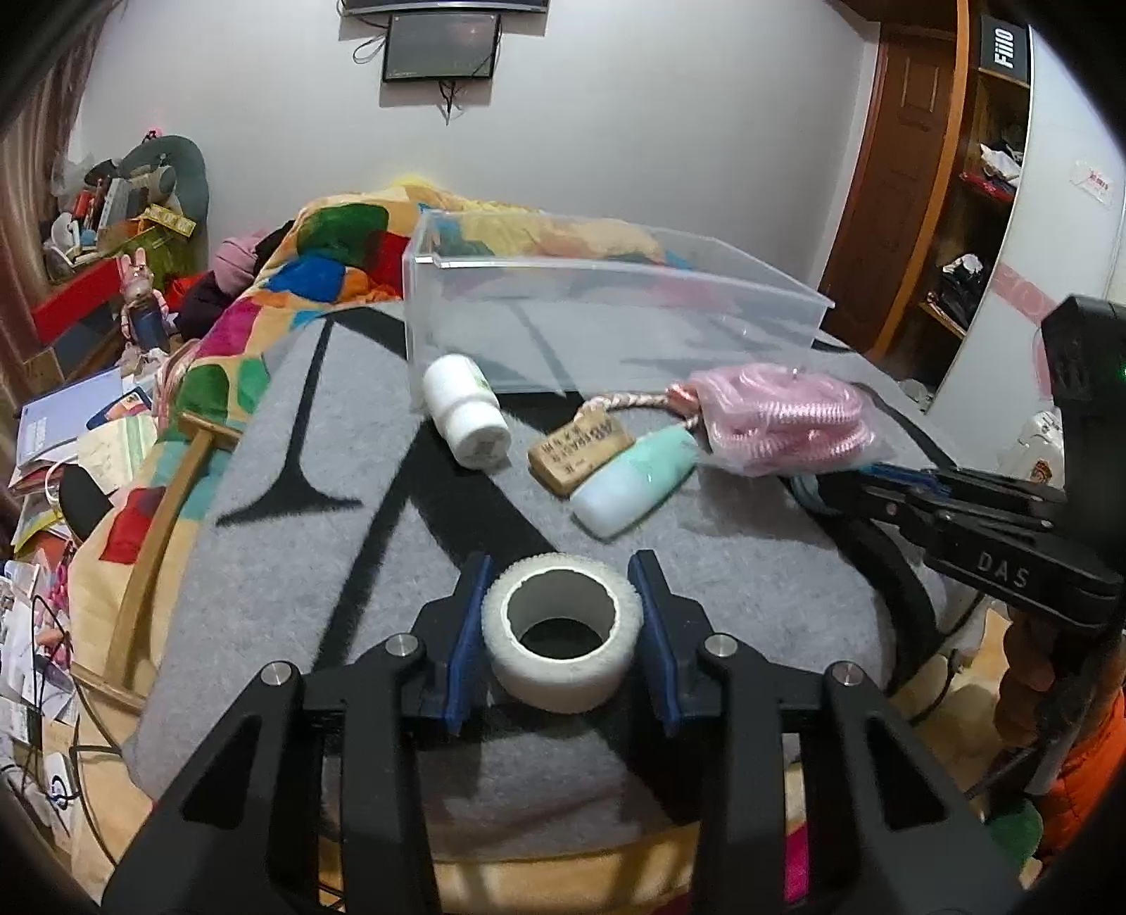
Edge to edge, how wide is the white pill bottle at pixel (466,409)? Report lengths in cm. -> My estimate is 2.8 centimetres.
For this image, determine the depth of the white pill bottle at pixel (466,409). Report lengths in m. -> Close to 0.170 metres.
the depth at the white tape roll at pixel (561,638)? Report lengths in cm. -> 12.0 centimetres or so.
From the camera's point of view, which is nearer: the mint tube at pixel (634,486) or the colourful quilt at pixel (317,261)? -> The mint tube sits closer.
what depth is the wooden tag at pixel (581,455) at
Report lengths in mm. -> The wooden tag at pixel (581,455) sits about 174 millimetres away.
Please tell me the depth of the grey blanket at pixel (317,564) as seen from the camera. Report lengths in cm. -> Close to 13.0 centimetres.
